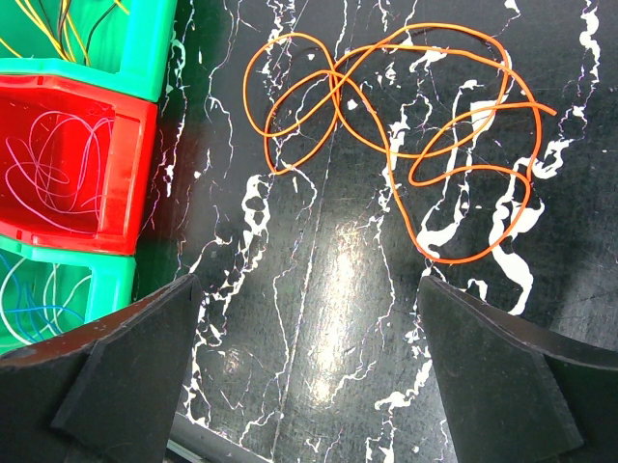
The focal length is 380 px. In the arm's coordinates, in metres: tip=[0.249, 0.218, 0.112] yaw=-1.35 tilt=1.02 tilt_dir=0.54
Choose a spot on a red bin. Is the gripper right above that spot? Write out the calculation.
Red bin: pixel (75, 139)
Spot straight below the gripper: (382, 276)
Offset right in the picture ≈ -0.302 m
Offset up in the picture ≈ 0.131 m
Picture right, in the arm's axes = (cos(yaw), sin(yaw)) = (cos(-1.35), sin(-1.35)) = (0.219, -0.976)
Picture up, in the arm's axes = (-sin(yaw), cos(yaw)) = (0.976, 0.219)
Move = offset right · picture right + offset up · picture up = -0.302 · (0.219, -0.976) + 0.131 · (0.976, 0.219) = (0.062, 0.323) m
Goal = tip + move = (0.249, 0.218) + (0.062, 0.323) = (0.311, 0.541) m
Length of the move = √(0.062² + 0.323²) = 0.329 m
Lined up (within 0.02 m)? 0.329 ≥ 0.02, so no
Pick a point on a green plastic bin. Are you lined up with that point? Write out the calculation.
Green plastic bin: pixel (127, 52)
Spot straight below the gripper: (382, 276)
Offset right in the picture ≈ -0.170 m
Offset up in the picture ≈ 0.163 m
Picture right, in the arm's axes = (cos(yaw), sin(yaw)) = (cos(-1.35), sin(-1.35)) = (0.219, -0.976)
Picture up, in the arm's axes = (-sin(yaw), cos(yaw)) = (0.976, 0.219)
Move = offset right · picture right + offset up · picture up = -0.170 · (0.219, -0.976) + 0.163 · (0.976, 0.219) = (0.122, 0.202) m
Goal = tip + move = (0.249, 0.218) + (0.122, 0.202) = (0.371, 0.420) m
Length of the move = √(0.122² + 0.202²) = 0.236 m
Lined up (within 0.02 m)? 0.236 ≥ 0.02, so no
